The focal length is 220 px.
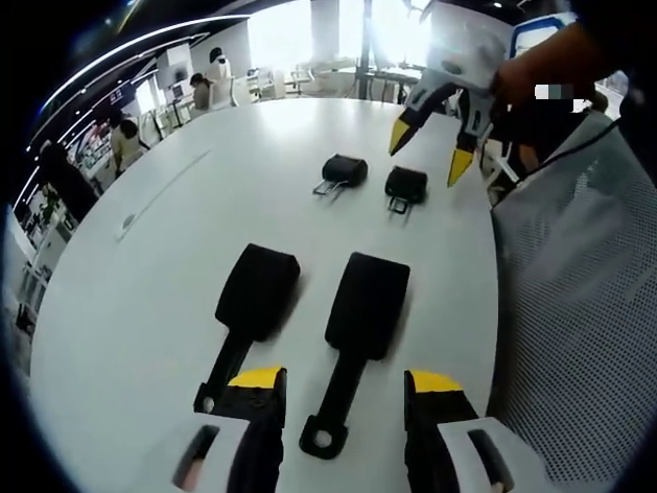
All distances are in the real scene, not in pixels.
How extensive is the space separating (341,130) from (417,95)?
0.712 ft

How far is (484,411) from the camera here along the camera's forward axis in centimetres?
10.5

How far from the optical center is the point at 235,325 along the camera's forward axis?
0.15 metres

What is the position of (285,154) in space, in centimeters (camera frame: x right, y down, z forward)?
(-7.2, -15.4, 34.2)

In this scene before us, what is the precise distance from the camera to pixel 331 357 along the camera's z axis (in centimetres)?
14.9

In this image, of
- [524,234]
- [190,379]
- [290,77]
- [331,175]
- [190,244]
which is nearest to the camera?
[190,379]

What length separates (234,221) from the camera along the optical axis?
245mm

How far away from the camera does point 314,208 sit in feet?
0.82

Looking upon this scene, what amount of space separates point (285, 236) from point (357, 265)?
0.09 m

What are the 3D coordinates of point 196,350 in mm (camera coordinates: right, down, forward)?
(-115, 86, 151)

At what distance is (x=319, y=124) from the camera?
42.4 centimetres

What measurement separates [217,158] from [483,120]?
1.412 feet

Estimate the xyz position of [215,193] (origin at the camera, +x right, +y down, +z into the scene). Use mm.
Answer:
(-165, -79, 288)

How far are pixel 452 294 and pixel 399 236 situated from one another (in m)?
0.08

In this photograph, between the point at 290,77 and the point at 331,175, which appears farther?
the point at 290,77

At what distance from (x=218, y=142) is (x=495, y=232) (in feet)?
1.81

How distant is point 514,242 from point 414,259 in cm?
12.5

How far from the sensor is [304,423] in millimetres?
117

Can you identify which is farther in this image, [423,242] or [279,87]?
[279,87]

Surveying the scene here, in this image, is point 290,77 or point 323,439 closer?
point 323,439

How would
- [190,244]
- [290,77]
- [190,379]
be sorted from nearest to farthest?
1. [190,379]
2. [190,244]
3. [290,77]

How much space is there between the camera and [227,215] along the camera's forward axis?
25.3 cm

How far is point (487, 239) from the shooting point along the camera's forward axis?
210mm
